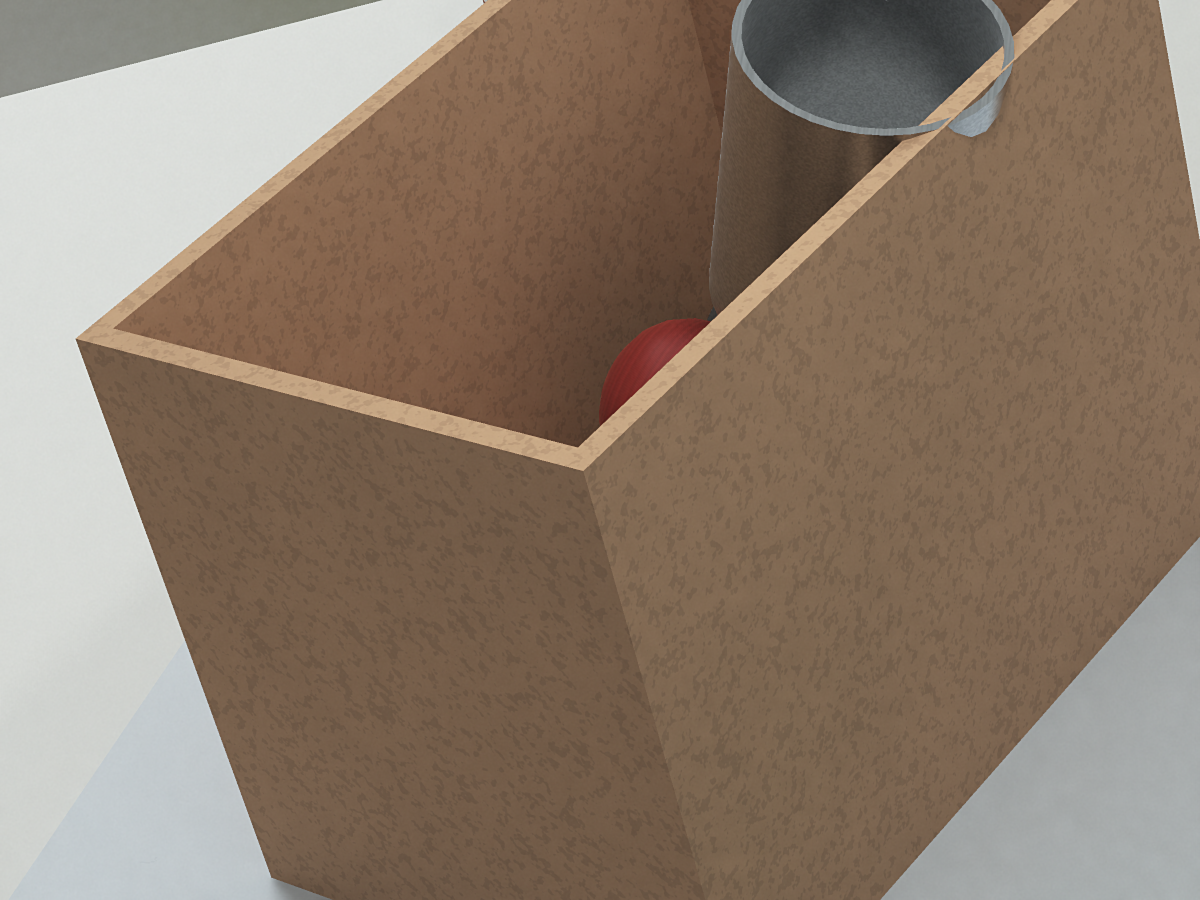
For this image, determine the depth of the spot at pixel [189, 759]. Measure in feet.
4.6 feet
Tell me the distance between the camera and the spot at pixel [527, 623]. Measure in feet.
3.8 feet
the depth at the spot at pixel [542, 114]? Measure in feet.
4.5 feet
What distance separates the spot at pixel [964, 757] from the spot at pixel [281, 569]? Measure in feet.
0.8 feet
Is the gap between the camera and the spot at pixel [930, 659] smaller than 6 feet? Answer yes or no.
yes
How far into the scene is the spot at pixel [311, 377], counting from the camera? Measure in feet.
4.3 feet
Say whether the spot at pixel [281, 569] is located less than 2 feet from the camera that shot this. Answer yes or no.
no
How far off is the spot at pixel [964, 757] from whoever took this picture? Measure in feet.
4.2 feet
